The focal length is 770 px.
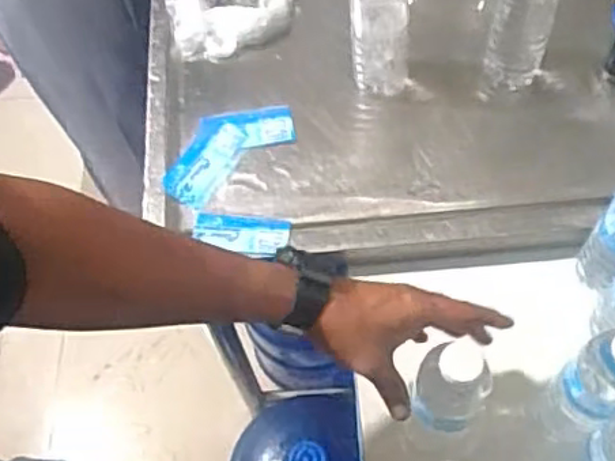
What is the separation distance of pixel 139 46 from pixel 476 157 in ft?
1.91

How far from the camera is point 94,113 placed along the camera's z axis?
128.7cm

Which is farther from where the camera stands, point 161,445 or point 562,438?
point 161,445

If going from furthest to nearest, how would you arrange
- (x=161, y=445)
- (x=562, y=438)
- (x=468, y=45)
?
(x=161, y=445), (x=468, y=45), (x=562, y=438)

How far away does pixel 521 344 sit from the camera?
2.673 ft

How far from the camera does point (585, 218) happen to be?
0.82 meters

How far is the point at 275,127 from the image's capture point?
0.89m

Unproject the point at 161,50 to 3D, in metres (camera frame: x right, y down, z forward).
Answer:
(-0.178, -0.220, 0.948)

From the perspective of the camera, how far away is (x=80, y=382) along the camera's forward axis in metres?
1.78

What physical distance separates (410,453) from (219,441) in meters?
0.94

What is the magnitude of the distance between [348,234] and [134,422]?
104.5 centimetres

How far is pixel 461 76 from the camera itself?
91.7 centimetres

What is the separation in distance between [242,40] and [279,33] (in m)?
0.05

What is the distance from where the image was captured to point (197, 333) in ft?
5.53

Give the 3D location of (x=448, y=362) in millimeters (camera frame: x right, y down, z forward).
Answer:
(113, 105, 614)

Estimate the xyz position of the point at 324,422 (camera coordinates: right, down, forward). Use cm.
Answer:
(2.9, 30.7, 125.5)

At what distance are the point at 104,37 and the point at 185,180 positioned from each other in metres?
0.41

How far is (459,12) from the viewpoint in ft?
3.14

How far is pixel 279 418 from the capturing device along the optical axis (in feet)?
4.24

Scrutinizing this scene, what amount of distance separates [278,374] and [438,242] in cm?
73.2

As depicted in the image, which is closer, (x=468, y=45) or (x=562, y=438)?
(x=562, y=438)

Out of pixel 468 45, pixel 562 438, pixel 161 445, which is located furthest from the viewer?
pixel 161 445
